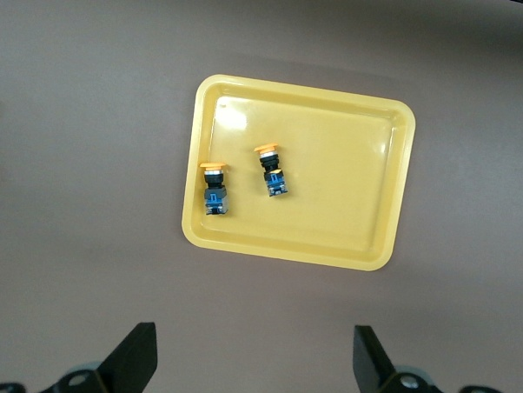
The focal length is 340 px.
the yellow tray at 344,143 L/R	right
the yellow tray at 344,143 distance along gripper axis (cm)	38.9
